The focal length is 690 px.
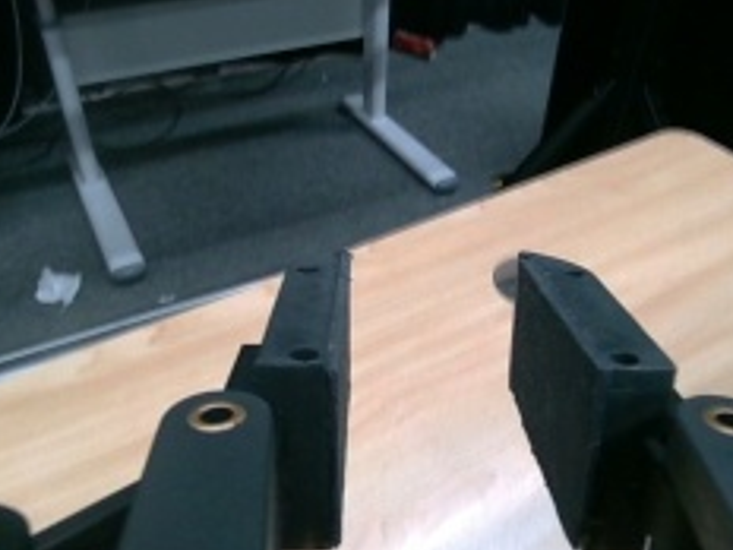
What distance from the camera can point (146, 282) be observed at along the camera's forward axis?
133.7 centimetres

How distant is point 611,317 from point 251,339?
31.8 cm

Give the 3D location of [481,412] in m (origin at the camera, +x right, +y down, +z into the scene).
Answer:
(0.059, 0.071, 0.353)

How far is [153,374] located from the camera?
1.195 feet

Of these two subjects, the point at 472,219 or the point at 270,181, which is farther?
the point at 270,181

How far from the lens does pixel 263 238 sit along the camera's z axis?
145.9 cm

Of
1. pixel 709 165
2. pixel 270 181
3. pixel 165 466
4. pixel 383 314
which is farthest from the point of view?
pixel 270 181

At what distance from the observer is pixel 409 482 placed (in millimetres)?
321

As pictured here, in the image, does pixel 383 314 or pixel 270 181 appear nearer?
pixel 383 314

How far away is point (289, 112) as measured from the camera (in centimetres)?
186.9

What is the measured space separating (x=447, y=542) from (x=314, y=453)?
246 mm

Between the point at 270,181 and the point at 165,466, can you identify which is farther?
the point at 270,181

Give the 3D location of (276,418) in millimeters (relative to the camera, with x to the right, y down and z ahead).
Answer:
(-10, 16, 75)

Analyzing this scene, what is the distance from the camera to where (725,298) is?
425 millimetres

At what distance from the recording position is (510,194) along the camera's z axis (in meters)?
0.502

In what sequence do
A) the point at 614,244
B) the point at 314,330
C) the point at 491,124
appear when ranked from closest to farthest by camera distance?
the point at 314,330, the point at 614,244, the point at 491,124

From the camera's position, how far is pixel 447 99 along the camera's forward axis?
1984 mm

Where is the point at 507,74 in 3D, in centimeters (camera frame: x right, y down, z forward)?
(43.8, -62.5, 213.3)

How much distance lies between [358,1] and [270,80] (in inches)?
17.12

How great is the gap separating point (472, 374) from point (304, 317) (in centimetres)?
29.9

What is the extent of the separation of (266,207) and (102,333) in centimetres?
47.6

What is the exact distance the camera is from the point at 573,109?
5.014 ft

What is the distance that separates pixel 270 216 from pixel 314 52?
0.670 metres
